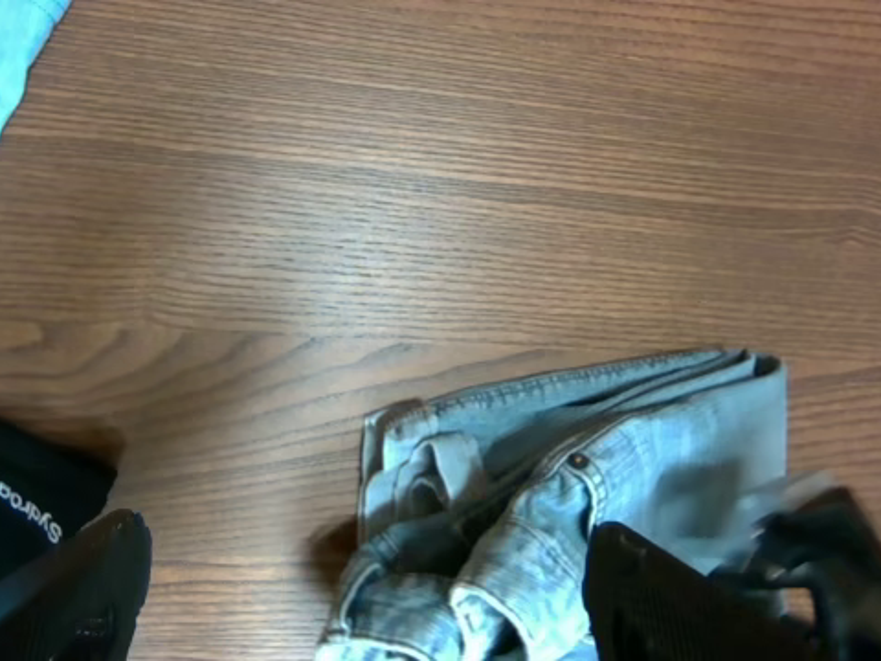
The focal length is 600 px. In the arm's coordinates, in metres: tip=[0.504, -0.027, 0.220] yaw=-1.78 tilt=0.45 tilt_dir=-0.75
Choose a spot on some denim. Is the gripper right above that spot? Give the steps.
Denim: pixel (632, 441)
Where the gripper would land: (265, 363)
Error right in the image ≈ 0.195 m
Error up in the image ≈ -0.042 m
Image right, in the arm's axes = (cos(yaw), sin(yaw)) = (cos(-1.78), sin(-1.78)) = (-0.208, -0.978)
Image up, in the arm's axes = (-sin(yaw), cos(yaw)) = (0.978, -0.208)
Move = error right × image right + error up × image up = 0.195 × (-0.208, -0.978) + (-0.042) × (0.978, -0.208) = (-0.082, -0.182) m
New position = tip + move = (0.504, -0.027) + (-0.082, -0.182) = (0.422, -0.209) m
Distance to move = √((-0.082)² + (-0.182)²) = 0.200 m
Lined up (within 0.02 m)? 0.200 ≥ 0.02, so no
